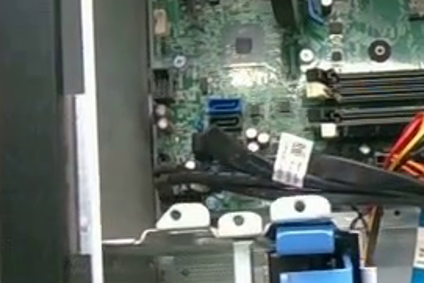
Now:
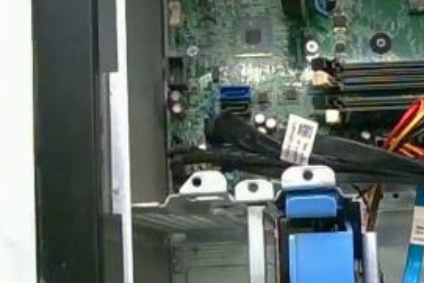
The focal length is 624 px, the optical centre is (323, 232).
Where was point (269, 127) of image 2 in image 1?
[262, 142]
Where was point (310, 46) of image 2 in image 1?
[304, 54]
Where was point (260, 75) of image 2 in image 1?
[252, 87]
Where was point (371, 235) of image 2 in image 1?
[371, 269]
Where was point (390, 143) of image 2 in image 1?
[391, 159]
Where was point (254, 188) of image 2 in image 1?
[240, 221]
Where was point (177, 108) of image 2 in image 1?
[163, 123]
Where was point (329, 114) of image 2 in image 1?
[325, 128]
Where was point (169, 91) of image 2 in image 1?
[155, 105]
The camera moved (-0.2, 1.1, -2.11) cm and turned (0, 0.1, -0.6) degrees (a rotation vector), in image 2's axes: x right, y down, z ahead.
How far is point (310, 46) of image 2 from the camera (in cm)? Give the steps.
In image 1: (304, 54)
Lens distortion: small
Corrected for the turn = (304, 54) rotated by (0, -0.1, 0.6) degrees = (305, 54)
Disparity in y = 54 - 46 = 8 px, too small to triangulate
Depth by eye ≈ 34.6 cm
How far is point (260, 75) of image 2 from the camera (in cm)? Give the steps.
In image 1: (252, 87)
Lens distortion: small
Corrected for the turn = (252, 87) rotated by (0, -0.1, 0.6) degrees = (252, 86)
Disparity in y = 86 - 75 = 11 px
Pixels from centre = 86 - 232 = -146 px
Depth = (focal length × move down - pixels from centre × move ahead) / disparity = (624 × 1.1 - (-146) × (-2.11)) / 11 = (686.4 - 308.06) / 11 = 378.34 / 11 = 34.4 cm
